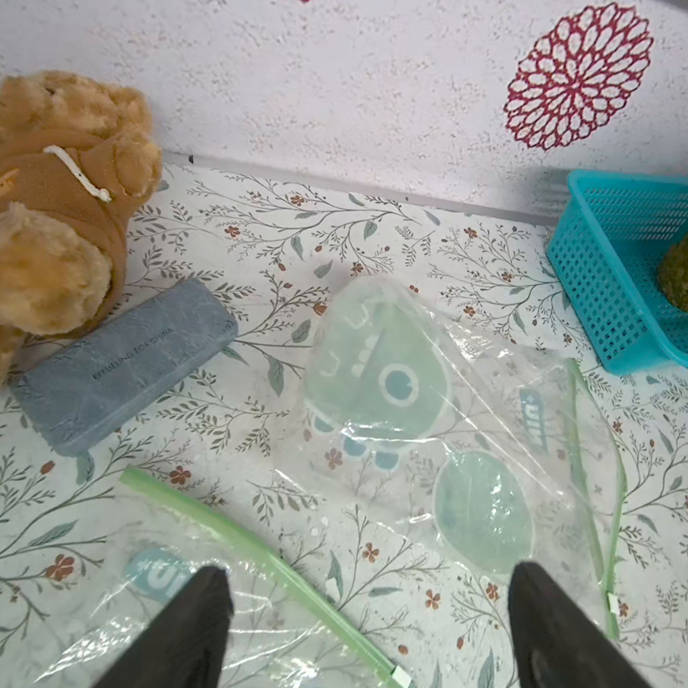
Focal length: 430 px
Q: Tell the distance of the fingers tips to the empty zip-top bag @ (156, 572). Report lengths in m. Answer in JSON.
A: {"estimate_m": 0.294}
